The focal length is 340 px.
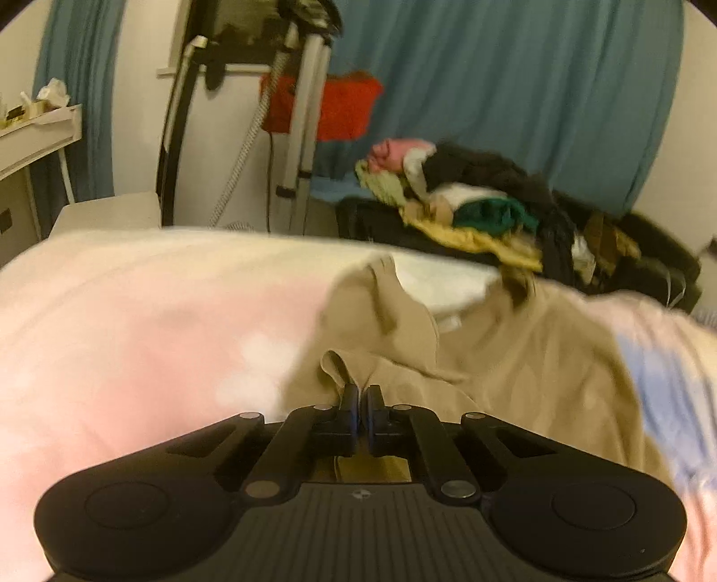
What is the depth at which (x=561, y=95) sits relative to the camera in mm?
1048

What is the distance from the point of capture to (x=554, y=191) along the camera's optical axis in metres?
1.317

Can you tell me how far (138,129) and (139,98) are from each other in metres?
0.143

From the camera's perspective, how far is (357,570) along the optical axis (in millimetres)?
42

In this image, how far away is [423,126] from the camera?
3.777 ft

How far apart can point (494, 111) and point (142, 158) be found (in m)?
1.508

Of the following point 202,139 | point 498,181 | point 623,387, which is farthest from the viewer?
point 202,139

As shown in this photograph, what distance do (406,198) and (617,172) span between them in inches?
49.28

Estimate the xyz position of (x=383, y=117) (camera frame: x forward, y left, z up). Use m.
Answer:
(1.122, -0.084, 0.723)

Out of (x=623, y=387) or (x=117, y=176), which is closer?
(x=623, y=387)

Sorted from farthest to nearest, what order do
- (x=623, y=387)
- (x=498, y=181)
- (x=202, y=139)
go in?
(x=202, y=139) > (x=498, y=181) > (x=623, y=387)

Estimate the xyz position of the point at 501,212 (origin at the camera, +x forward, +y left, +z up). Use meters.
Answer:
(0.905, -0.414, 0.285)

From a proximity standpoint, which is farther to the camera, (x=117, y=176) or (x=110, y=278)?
(x=117, y=176)

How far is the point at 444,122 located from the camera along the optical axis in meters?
1.144

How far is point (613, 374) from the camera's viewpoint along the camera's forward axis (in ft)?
0.756

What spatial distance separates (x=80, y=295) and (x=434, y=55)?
52.00 inches

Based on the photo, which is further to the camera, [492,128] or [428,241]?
[492,128]

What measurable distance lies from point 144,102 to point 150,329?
4.652ft

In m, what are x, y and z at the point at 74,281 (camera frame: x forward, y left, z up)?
(0.236, 0.280, 0.027)

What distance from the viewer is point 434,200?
3.143 ft

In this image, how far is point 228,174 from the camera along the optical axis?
1229 millimetres

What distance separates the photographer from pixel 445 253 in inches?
35.10

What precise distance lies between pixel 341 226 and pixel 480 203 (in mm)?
433
